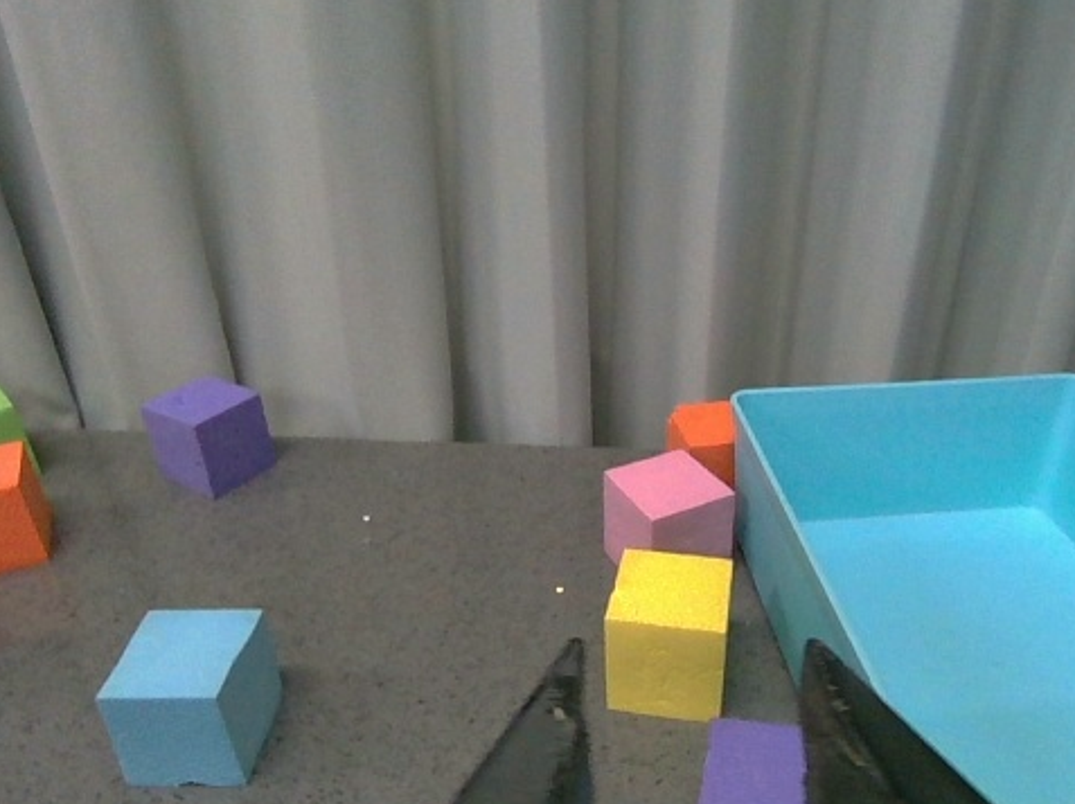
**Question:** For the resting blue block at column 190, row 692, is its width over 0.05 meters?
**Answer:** Yes

